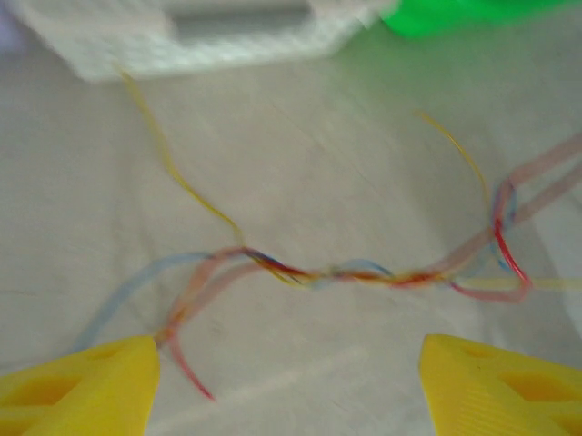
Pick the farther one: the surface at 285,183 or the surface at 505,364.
The surface at 285,183
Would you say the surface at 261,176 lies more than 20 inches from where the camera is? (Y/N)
N
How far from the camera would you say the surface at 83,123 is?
Approximately 9.3 inches
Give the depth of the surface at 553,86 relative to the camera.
Approximately 15.0 inches
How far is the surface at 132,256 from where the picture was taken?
Approximately 9.5 inches
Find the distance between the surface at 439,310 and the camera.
Approximately 12.5 inches
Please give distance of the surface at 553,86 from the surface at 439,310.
Approximately 11.0 inches
